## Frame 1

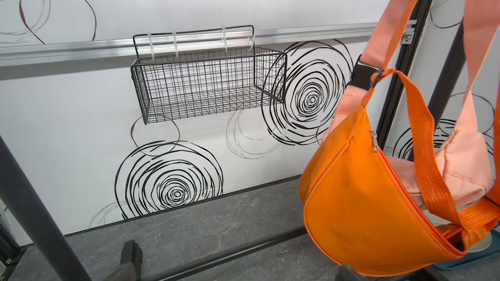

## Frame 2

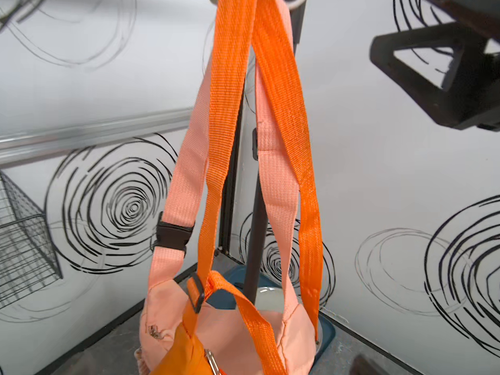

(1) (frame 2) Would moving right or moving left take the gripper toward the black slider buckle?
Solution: left
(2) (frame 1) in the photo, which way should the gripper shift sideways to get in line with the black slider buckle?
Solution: right
